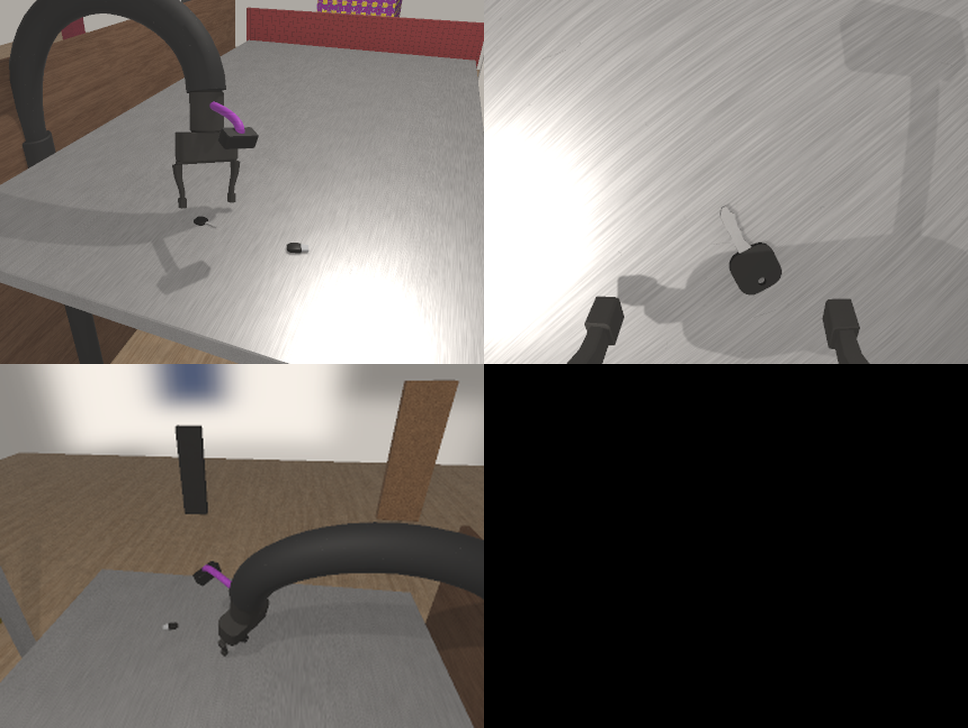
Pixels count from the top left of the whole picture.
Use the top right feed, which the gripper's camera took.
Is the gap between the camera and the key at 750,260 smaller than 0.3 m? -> Yes
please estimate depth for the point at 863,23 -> Looks like 0.164 m.
